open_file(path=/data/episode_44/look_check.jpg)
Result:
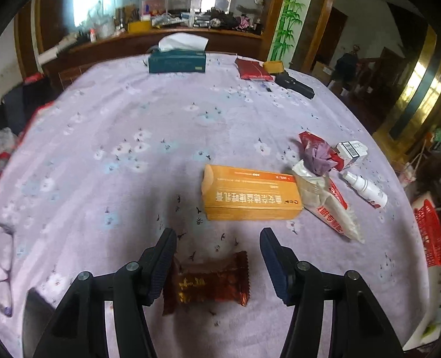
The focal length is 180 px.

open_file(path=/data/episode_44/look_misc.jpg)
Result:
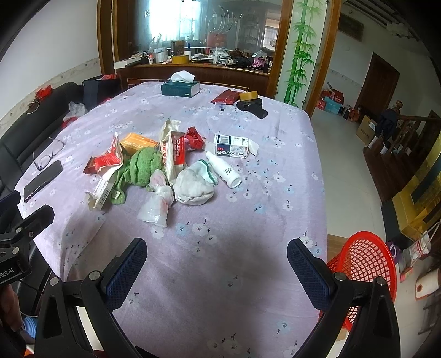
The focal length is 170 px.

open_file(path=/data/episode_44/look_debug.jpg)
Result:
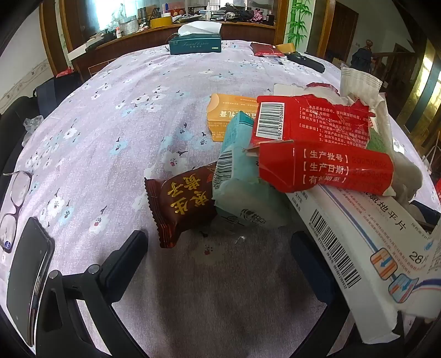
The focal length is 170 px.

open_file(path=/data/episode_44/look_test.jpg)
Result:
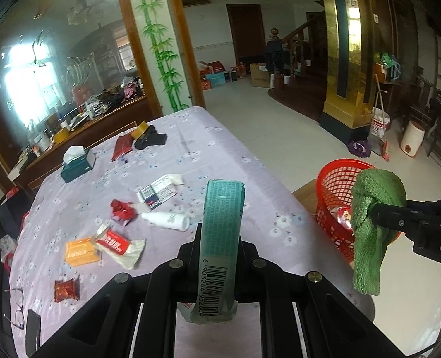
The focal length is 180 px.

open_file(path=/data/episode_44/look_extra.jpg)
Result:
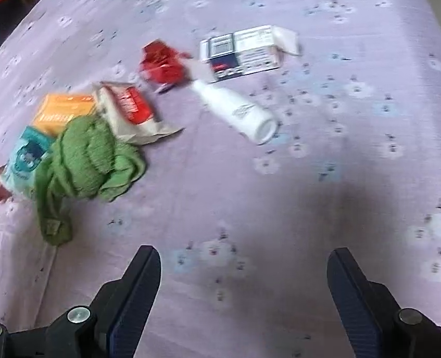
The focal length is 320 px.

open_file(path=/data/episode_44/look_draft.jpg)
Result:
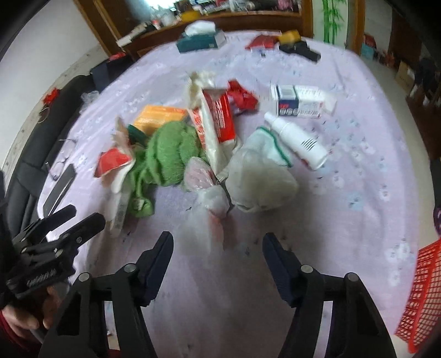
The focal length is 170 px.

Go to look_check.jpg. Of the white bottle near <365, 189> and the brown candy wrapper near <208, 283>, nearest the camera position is the brown candy wrapper.
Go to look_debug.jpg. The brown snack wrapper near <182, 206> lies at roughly 3.7 in from the camera.
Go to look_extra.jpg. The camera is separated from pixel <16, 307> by 10.1 in.
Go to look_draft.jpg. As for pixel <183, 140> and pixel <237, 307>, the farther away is pixel <183, 140>.
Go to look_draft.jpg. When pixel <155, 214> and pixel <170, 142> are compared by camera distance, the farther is pixel <155, 214>.
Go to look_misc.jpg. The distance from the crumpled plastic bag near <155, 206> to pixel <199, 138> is 7.3 in.
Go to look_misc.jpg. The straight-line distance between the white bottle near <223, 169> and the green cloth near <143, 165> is 5.6 in.
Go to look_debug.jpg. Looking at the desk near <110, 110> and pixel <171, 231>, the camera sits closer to pixel <171, 231>.
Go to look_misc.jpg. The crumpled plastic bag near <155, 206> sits 9.0 in from the camera.
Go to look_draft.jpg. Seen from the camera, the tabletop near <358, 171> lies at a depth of 6.2 in.
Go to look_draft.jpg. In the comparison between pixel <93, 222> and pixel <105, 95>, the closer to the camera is pixel <93, 222>.
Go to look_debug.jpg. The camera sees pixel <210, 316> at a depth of 3.2 in.
